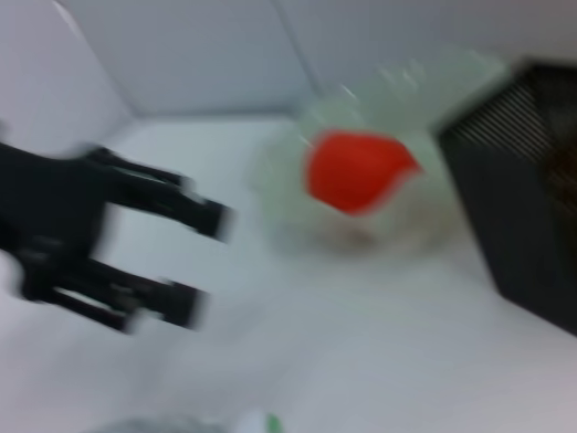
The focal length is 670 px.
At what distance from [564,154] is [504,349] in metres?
0.120

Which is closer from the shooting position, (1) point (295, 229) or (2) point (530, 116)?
(2) point (530, 116)

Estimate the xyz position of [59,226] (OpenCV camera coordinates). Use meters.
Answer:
(-0.106, 0.005, 0.315)

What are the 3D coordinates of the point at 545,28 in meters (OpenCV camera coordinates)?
(0.199, -0.146, 0.513)

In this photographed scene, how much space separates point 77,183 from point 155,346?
210 mm

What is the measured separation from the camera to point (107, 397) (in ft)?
1.577

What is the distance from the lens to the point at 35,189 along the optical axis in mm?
321

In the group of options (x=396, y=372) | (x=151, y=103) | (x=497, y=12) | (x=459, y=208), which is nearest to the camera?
(x=396, y=372)

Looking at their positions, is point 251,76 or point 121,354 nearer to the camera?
point 121,354

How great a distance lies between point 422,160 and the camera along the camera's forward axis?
547 mm

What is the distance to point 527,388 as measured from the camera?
0.328 metres

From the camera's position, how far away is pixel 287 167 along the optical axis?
1.823 ft

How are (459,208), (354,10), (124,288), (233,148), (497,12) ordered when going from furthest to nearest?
1. (233,148)
2. (354,10)
3. (497,12)
4. (459,208)
5. (124,288)

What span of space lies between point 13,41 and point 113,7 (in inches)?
5.92

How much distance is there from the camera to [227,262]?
56.0 cm

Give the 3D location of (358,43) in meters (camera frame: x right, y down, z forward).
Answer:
(0.068, -0.168, 0.646)

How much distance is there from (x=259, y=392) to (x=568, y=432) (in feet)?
0.597

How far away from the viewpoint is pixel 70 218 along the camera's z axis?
31.9cm

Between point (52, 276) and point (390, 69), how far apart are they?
0.371 meters

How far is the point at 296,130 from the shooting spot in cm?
58.6

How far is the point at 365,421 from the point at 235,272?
213mm

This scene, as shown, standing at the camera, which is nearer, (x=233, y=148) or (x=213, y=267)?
(x=213, y=267)

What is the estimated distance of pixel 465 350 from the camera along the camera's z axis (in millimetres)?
365
